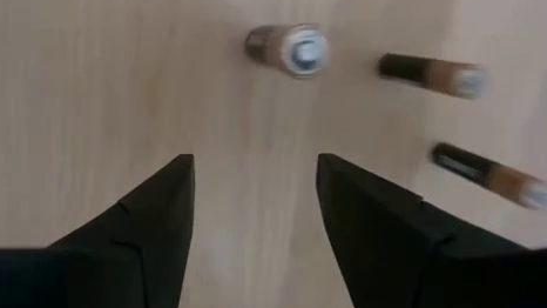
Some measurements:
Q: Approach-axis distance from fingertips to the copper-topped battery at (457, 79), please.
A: 0.3 in ahead.
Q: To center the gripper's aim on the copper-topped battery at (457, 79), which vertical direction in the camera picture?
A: The gripper should go up.
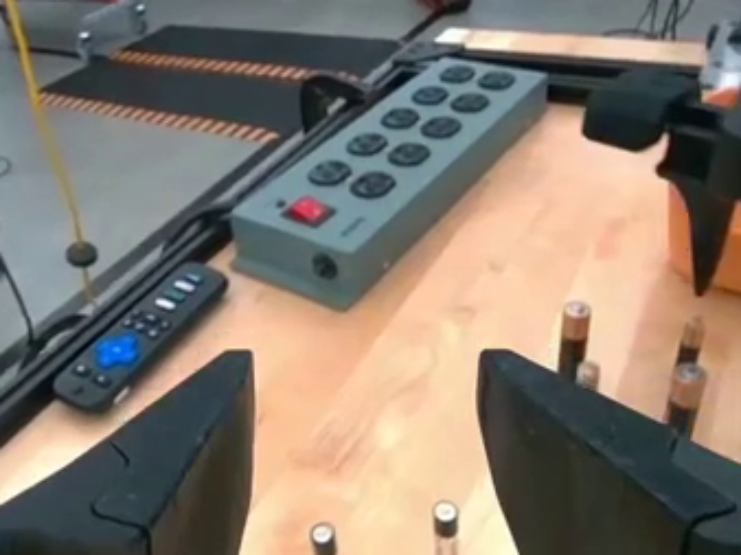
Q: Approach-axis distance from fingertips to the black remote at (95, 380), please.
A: 12.2 in ahead.
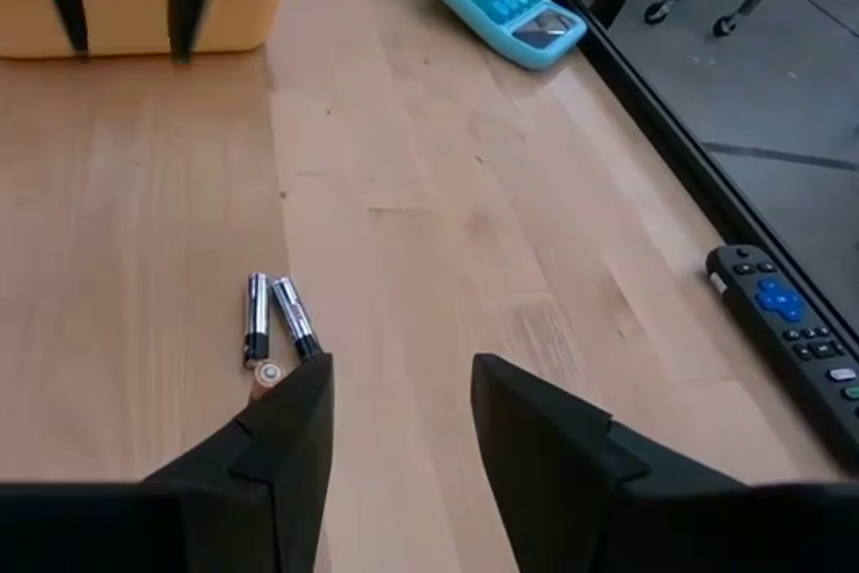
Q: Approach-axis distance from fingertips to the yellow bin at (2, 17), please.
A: 7.8 in ahead.
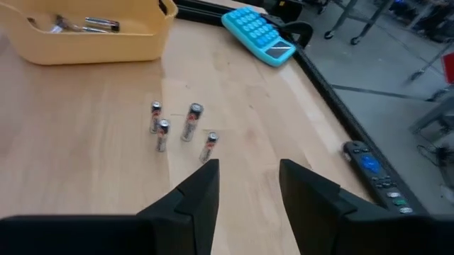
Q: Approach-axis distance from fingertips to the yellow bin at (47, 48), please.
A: 7.3 in ahead.
